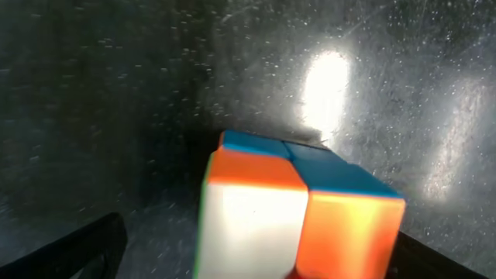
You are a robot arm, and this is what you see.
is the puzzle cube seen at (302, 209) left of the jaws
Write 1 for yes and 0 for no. 0
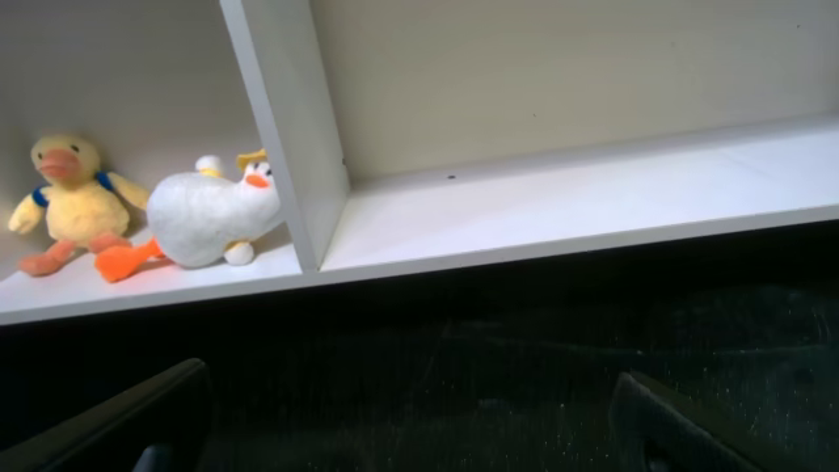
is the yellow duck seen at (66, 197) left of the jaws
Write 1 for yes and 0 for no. 1
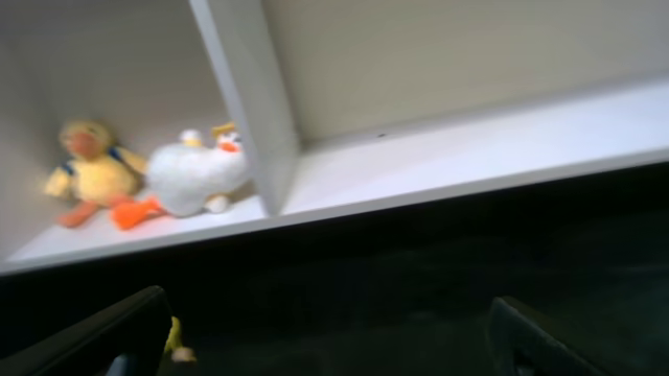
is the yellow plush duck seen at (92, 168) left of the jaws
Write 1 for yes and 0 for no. 1
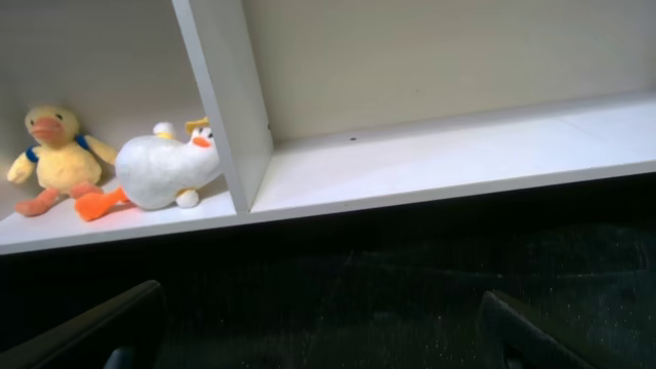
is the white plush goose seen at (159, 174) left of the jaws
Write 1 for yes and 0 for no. 1
